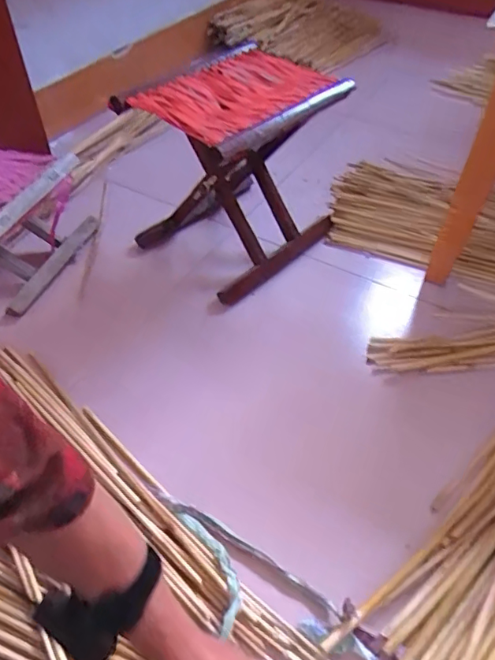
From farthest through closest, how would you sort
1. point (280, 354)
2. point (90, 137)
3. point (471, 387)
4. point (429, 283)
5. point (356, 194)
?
point (90, 137) → point (356, 194) → point (429, 283) → point (280, 354) → point (471, 387)

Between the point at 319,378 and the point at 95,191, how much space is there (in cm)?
66.2

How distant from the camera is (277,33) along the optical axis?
65.26 inches

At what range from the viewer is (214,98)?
2.801 feet

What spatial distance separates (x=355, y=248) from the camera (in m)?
1.04

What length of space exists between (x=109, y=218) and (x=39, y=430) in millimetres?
948

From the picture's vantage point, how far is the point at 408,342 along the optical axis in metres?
0.84

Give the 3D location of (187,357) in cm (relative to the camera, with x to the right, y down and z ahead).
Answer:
(-10.5, 4.8, 90.4)

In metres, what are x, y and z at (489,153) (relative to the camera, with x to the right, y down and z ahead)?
(0.460, -0.336, 0.977)

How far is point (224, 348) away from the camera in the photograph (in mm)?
892

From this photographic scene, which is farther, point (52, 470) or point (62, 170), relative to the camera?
point (62, 170)

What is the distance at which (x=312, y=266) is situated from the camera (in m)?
0.98

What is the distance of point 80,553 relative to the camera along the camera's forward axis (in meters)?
0.36

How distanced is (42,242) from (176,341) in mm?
361

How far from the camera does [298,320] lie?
35.72 inches

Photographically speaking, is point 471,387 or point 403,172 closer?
point 471,387

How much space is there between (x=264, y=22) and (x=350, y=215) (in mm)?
1011

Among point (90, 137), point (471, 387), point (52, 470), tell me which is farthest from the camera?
point (90, 137)

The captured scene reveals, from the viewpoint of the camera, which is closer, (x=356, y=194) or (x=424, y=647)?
(x=424, y=647)

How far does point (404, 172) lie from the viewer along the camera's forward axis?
122.3 cm

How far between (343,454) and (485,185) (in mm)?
651

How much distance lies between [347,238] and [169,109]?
0.45m

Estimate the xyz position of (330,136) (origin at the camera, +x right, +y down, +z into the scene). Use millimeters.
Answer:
(227, -528, 1398)
